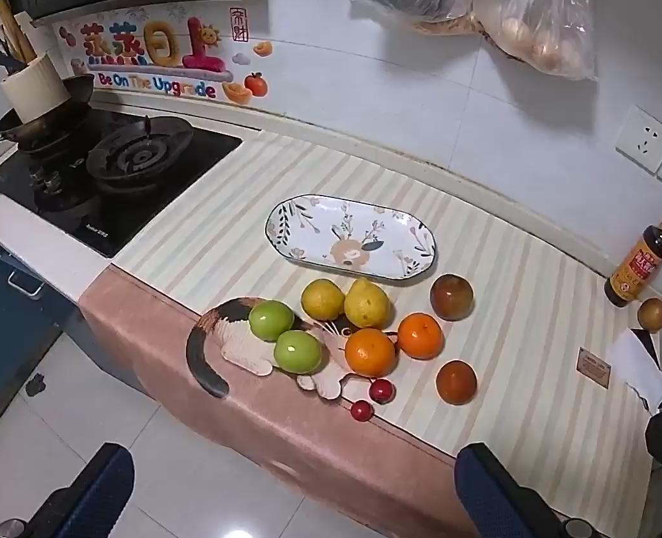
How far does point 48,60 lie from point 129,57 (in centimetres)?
22.8

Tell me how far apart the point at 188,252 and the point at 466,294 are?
17.34 inches

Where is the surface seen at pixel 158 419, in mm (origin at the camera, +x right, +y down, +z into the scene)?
(-578, 495, 1155)

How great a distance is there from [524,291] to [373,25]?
51.6cm

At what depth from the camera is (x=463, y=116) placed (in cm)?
63.2

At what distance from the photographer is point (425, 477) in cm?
41.9

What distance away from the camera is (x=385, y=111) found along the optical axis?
704 millimetres

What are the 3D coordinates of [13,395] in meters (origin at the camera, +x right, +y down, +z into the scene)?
(-1.262, 0.453, 1.120)

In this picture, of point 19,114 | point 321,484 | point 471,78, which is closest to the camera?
point 321,484

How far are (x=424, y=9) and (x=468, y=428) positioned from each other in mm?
567

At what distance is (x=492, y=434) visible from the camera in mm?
458

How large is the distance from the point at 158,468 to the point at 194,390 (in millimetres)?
808

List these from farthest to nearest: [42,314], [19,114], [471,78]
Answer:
[42,314], [19,114], [471,78]

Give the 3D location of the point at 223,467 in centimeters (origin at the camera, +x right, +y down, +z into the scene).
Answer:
(-32.9, 61.3, 107.5)

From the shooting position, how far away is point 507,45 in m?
0.42

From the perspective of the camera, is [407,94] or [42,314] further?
[42,314]

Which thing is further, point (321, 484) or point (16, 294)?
point (16, 294)

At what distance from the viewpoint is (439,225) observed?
69.2 centimetres

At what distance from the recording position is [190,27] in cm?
72.8

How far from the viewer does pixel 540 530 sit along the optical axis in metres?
0.06

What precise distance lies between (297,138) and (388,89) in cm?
25.3

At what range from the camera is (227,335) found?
0.53 m

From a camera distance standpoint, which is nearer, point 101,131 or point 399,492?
point 399,492
